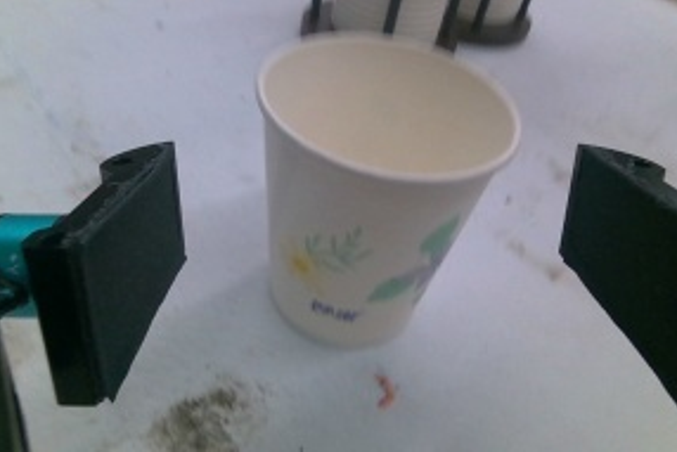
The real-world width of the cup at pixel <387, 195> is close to 5.8 centimeters.
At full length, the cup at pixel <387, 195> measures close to 9.4 centimeters.
